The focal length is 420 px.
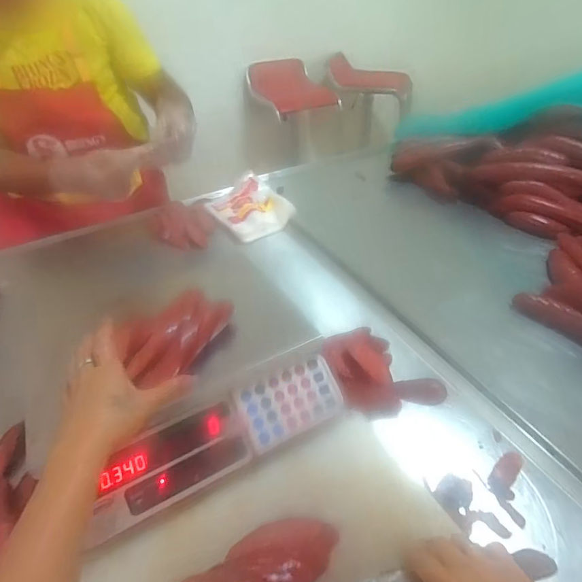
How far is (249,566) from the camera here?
15.53 inches

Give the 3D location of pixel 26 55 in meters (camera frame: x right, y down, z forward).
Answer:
(-0.646, -0.576, 1.026)

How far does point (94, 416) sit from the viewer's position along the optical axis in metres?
0.379

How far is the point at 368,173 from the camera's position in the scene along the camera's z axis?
1226mm

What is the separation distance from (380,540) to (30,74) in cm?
124.4

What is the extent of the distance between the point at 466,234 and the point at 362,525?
2.737 ft

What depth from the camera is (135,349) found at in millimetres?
510

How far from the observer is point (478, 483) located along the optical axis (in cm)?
50.6

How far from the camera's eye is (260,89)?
7.594ft

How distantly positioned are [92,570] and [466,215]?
104.9 centimetres

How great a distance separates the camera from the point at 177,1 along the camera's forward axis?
2074 millimetres

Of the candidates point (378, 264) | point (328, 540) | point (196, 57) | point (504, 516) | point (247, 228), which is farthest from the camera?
point (196, 57)

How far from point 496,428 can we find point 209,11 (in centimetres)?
232.9

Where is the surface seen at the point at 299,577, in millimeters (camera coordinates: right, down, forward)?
(8, 266, 390)

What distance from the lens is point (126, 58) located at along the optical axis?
1.177 m

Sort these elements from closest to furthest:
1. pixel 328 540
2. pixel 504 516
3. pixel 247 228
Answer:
1. pixel 328 540
2. pixel 504 516
3. pixel 247 228

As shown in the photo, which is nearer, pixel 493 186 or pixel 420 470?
pixel 420 470

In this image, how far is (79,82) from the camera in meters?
1.089

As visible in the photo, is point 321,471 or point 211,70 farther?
point 211,70

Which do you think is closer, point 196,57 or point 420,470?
point 420,470

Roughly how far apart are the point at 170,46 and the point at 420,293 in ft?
6.323

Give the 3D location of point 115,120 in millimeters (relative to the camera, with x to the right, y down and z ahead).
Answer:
(-477, -464, 1144)

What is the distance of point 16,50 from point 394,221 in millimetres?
1068
